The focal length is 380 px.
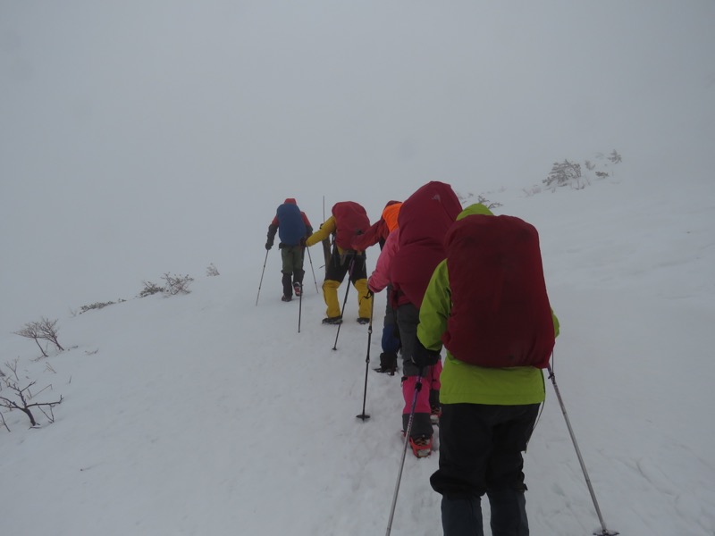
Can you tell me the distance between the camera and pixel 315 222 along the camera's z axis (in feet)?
125

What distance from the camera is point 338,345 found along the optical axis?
20.8 ft

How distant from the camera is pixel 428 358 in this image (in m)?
2.92

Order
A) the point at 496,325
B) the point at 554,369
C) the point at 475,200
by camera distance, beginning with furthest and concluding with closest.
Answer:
the point at 475,200 > the point at 554,369 > the point at 496,325

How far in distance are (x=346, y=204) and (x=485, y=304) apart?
16.9 feet

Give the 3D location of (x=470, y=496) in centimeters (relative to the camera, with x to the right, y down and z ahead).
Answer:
(70, 141, 235)

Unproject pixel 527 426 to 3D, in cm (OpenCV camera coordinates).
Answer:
(107, 100, 239)

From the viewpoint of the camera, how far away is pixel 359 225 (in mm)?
6922

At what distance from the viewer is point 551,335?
2262 millimetres

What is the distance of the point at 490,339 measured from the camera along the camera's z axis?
7.22ft

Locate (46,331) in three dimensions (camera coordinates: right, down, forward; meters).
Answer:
(-6.77, 1.39, 8.28)

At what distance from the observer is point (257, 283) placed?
11.3 meters

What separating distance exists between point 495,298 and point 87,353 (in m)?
8.16

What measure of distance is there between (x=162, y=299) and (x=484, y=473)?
34.5 feet

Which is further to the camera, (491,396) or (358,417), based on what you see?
(358,417)

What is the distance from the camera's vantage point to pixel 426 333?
2727 millimetres

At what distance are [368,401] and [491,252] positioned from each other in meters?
3.03

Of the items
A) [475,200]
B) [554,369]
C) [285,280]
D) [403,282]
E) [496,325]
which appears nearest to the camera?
[496,325]

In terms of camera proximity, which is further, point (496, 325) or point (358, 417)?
point (358, 417)

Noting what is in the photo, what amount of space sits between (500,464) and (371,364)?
3.23 meters

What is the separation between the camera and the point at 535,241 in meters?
2.32

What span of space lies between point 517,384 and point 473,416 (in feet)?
1.09

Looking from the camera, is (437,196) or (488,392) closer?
(488,392)
